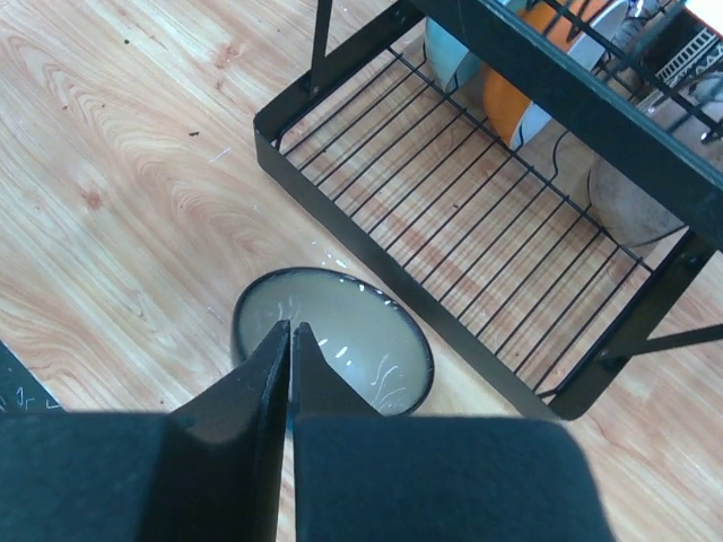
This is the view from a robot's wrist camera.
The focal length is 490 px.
point [612, 328] to point [595, 226] straight line (meters) = 0.090
point [612, 328] depth from viewpoint (meters) = 0.364
nearest pick (point [595, 226], point [116, 262]) = point [116, 262]
point [234, 50] observed depth (meters) = 0.413
camera-to-point [60, 33] distance (meters) = 0.392
straight-line distance point [60, 33] to point [234, 50] (meters) = 0.151
